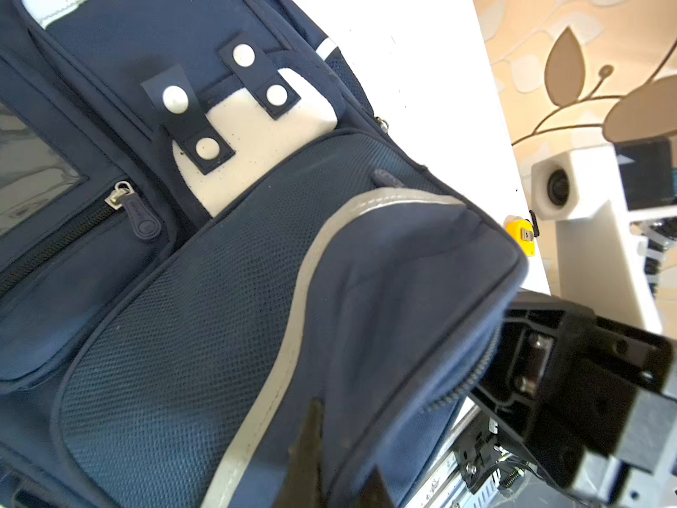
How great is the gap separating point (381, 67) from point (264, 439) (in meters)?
0.418

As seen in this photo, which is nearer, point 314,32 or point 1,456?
point 1,456

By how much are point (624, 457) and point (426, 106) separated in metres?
0.419

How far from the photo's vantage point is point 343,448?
6.8cm

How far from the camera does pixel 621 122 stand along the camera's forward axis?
455 millimetres

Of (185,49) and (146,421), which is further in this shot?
(185,49)

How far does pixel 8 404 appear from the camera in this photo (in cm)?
17.3

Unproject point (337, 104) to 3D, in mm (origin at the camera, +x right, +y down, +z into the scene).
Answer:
(0, -112, 227)

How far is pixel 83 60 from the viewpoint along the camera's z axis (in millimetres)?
175

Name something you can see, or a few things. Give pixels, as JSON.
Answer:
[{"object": "mesh pocket", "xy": [193, 308]}]

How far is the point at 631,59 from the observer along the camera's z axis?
42.5 cm

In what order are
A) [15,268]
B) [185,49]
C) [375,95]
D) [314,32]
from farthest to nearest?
1. [375,95]
2. [314,32]
3. [185,49]
4. [15,268]

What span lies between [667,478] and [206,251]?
219 mm

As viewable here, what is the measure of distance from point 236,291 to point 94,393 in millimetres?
84

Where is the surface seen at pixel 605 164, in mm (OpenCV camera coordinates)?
(126, -40, 135)

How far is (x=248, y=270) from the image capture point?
0.153 meters

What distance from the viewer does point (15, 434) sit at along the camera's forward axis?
0.572 ft

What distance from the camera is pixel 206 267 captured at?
0.515 feet
